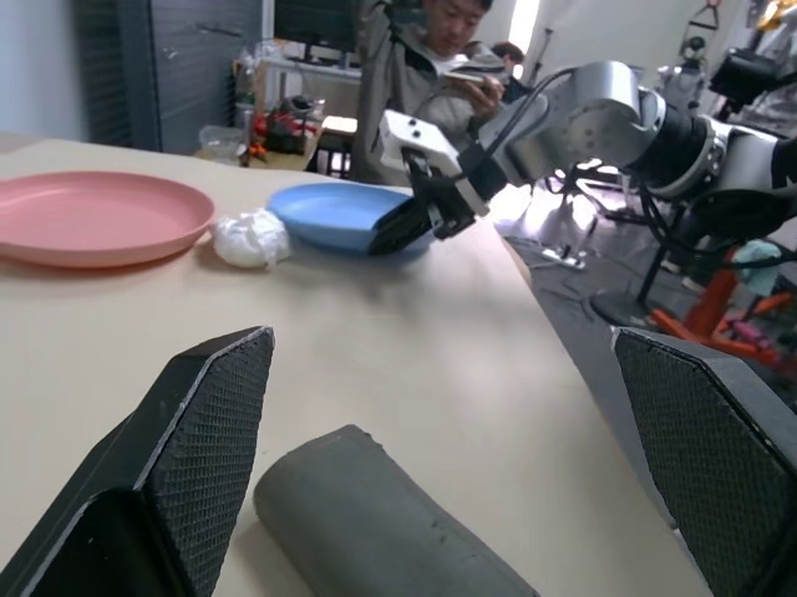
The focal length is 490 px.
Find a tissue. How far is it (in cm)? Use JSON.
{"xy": [250, 239], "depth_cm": 40.9}
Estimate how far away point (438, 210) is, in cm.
41.4
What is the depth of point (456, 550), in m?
0.183
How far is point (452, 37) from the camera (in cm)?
124.6
